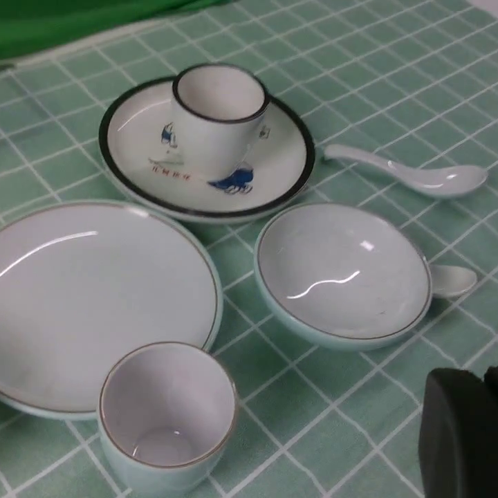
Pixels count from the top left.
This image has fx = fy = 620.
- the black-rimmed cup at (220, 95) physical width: 2.7 inches
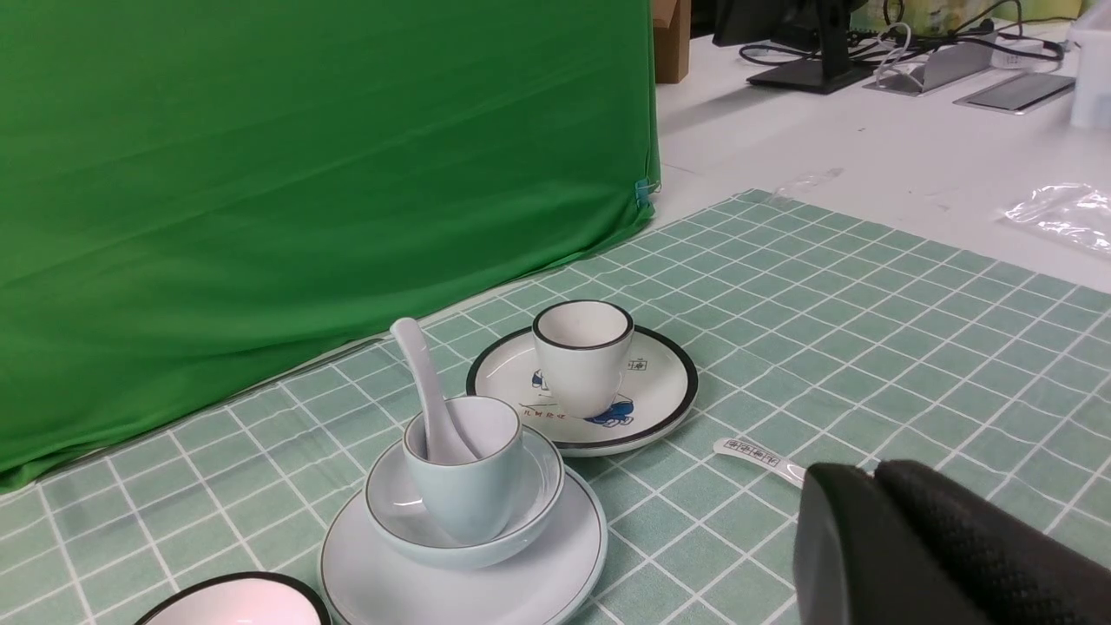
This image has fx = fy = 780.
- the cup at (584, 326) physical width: 2.6 inches
